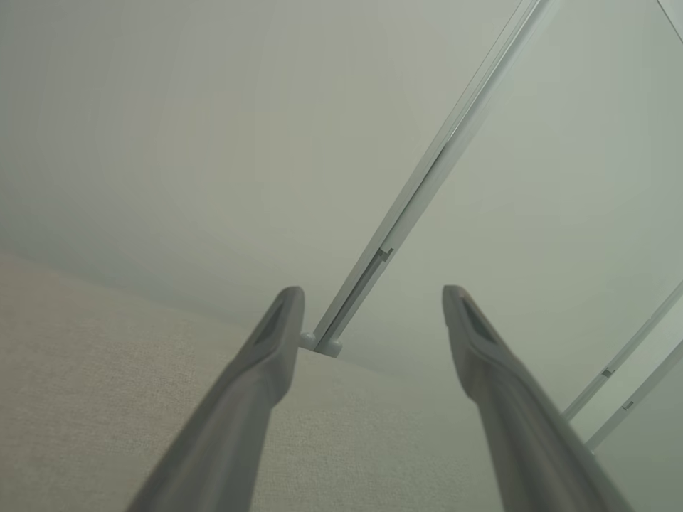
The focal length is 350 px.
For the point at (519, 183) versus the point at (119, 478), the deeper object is the point at (519, 183).
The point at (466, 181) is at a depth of twenty-nine inches.
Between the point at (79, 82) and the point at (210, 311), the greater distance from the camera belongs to the point at (210, 311).
